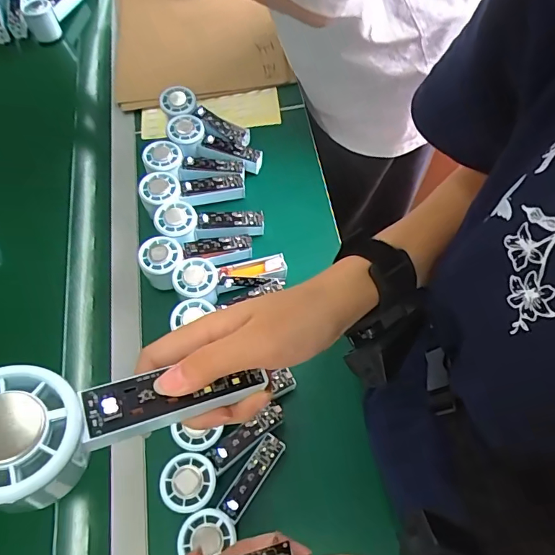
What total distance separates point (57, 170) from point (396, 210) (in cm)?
82.1

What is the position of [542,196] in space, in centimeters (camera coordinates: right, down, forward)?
(11.5, -3.5, 19.2)

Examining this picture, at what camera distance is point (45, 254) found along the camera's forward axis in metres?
1.24

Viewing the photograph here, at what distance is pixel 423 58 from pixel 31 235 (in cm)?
104.3

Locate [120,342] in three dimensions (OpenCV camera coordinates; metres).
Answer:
(-0.249, 0.103, 0.704)

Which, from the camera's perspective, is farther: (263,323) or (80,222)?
(80,222)

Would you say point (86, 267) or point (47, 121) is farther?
point (47, 121)

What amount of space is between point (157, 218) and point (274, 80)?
1.145 feet

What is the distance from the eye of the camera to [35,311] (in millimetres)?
1303

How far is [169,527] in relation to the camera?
0.44 m

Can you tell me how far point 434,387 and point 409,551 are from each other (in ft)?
0.37

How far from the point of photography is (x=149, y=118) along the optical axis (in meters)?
0.74

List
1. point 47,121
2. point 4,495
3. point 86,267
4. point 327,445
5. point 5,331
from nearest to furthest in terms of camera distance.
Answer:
point 4,495
point 327,445
point 86,267
point 47,121
point 5,331

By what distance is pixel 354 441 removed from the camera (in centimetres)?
52.9

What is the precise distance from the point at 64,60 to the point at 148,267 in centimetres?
58.2

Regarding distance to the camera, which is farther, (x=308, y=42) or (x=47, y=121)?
(x=47, y=121)

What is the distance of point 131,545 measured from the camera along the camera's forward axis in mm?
434

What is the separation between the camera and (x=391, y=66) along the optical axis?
594 mm

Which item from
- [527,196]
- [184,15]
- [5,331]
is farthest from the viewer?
[5,331]

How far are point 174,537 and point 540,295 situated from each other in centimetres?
40.7

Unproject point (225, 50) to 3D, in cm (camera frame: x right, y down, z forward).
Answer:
(-10.8, -47.0, 92.0)

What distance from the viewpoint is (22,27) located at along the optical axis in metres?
0.81

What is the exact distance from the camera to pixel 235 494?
1.549 ft
